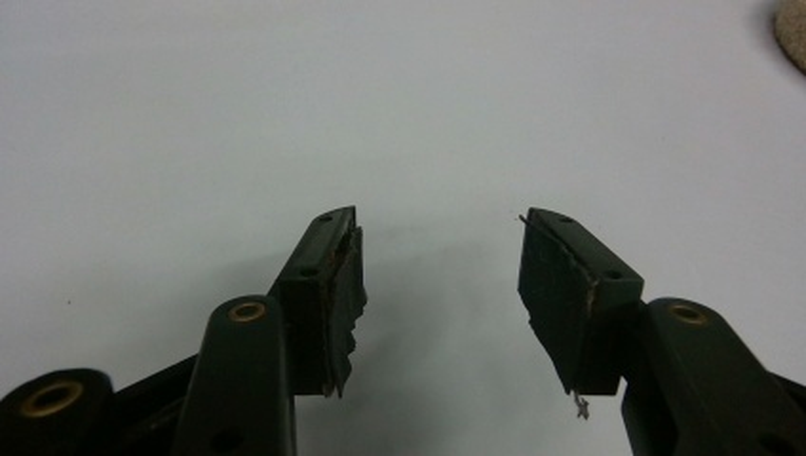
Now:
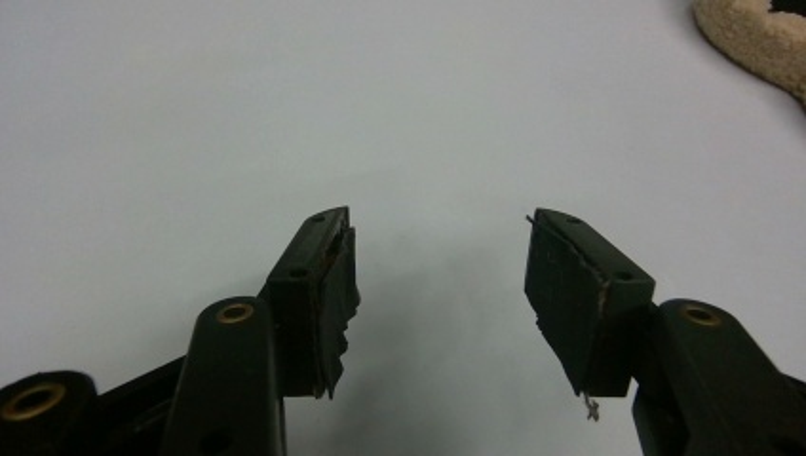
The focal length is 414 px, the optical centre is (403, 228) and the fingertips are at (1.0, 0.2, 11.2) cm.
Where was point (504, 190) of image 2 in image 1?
[513, 181]
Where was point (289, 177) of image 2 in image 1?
[298, 158]
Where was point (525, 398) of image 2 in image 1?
[518, 390]
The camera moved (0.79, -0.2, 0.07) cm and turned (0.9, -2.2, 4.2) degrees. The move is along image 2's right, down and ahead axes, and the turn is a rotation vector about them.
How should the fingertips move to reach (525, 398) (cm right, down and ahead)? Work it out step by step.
Match in image 1: (518, 390)
Lens distortion: small
With the camera's turn undone = (518, 390) rotated by (-0.9, 2.2, -4.2) degrees = (548, 390)
Disparity in x = 548 - 525 = 23 px
Pixels from centre = 548 - 403 = 145 px
Depth = (focal length * move right - pixels from centre * move ahead) / disparity = (414 * 0.79 - 145 * 0.07) / 23 = (327.06 - 10.15) / 23 = 316.91 / 23 = 13.8 cm
Right of the camera = (x - centre x) * depth / focal length = (525 - 403) * 13.8 / 414 = 4.1 cm
Down from the camera = (y - centre y) * depth / focal length = (398 - 228) * 13.8 / 414 = 5.7 cm
From the fingertips = (right, down, depth) - fingertips = (4.1, 5.7, 13.8) - (1.0, 0.2, 11.2) = (3.1, 5.5, 2.6) cm
Between the fingers? no
